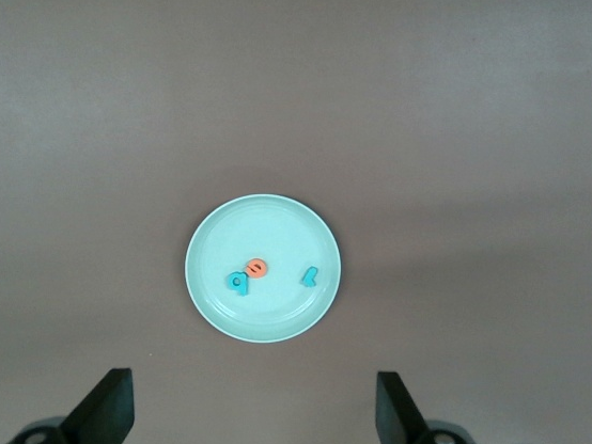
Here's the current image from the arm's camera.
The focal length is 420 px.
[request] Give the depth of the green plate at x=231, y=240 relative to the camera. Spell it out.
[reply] twenty-one inches
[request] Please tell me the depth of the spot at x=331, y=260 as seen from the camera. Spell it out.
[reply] twenty-one inches
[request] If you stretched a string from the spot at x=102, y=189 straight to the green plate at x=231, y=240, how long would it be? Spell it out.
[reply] seven inches
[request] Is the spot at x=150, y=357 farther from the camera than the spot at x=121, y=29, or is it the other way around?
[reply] the spot at x=150, y=357
